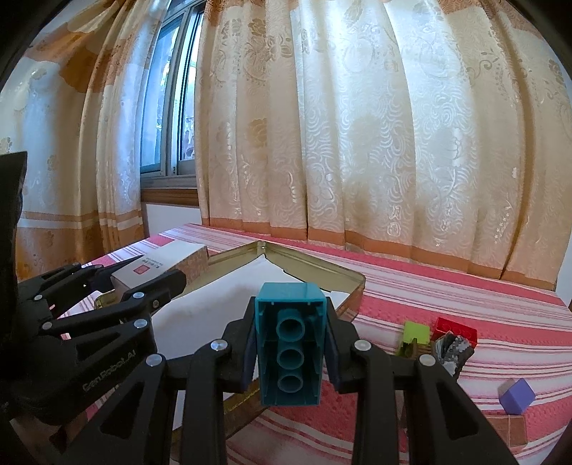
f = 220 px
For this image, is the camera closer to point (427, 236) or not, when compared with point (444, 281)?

no

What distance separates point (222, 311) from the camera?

Roughly 26.1 centimetres.

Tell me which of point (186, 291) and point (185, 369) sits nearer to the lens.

Point (185, 369) is closest.

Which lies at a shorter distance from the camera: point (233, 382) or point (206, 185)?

Point (233, 382) is in front.

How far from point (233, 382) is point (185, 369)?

My estimate is 2.0 centimetres.

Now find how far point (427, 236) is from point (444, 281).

About 10.9 centimetres apart.

